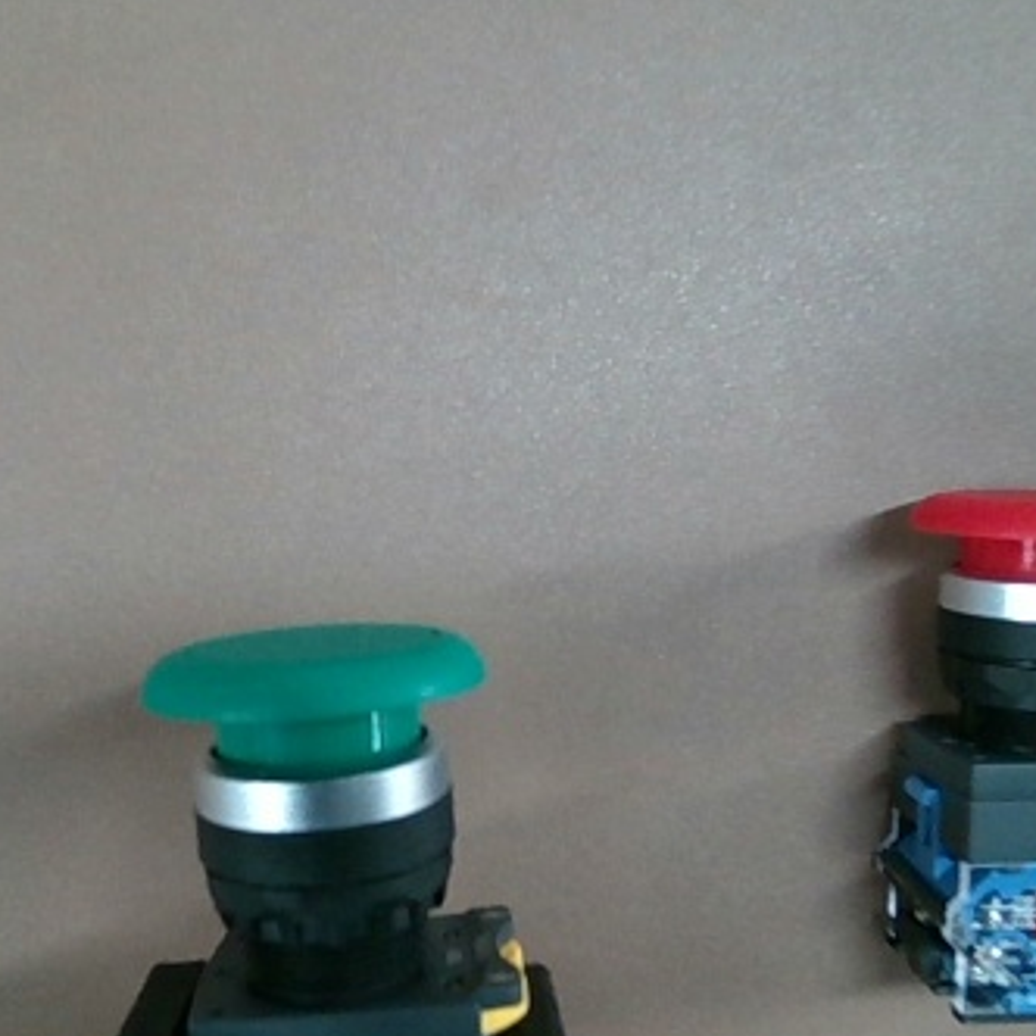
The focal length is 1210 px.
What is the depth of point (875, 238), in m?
0.194
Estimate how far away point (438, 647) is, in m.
0.138
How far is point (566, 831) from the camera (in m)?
0.200
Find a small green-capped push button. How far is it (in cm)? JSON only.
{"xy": [307, 700], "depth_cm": 13.0}
